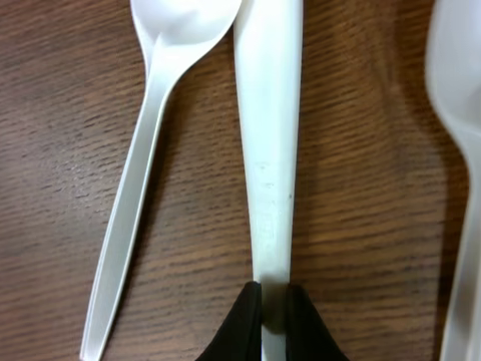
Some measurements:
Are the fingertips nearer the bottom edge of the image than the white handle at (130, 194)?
yes
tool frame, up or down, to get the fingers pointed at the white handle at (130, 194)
up
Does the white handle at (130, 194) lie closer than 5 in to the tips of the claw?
yes
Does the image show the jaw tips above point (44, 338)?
yes
